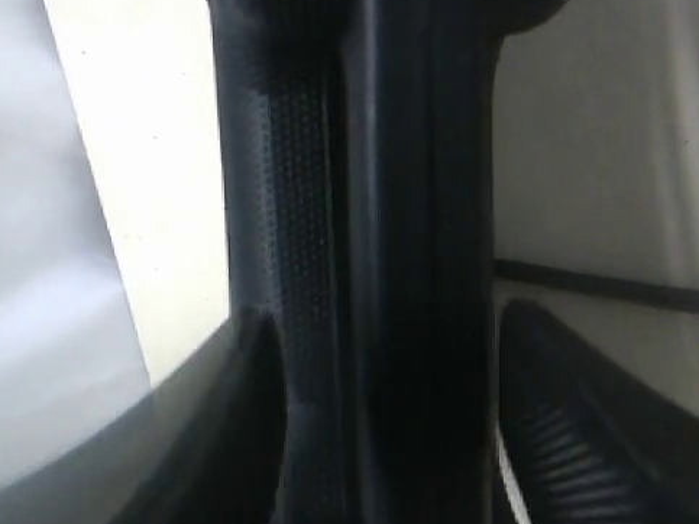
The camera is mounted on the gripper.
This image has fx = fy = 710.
pixel (589, 135) distance from lens: 0.24 metres
farther of pixel (411, 162) and pixel (219, 267): pixel (219, 267)
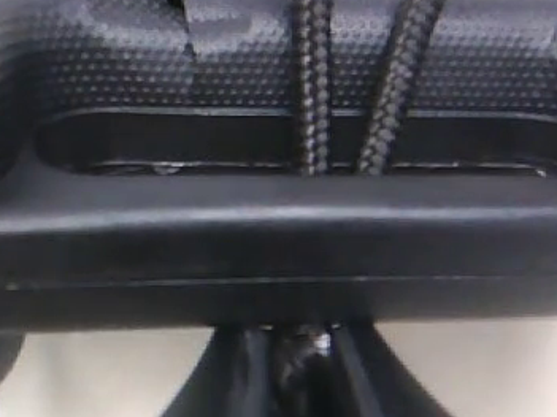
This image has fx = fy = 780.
pixel (84, 348) distance from lens: 0.26 metres
farther of pixel (489, 43) and pixel (84, 379): pixel (84, 379)
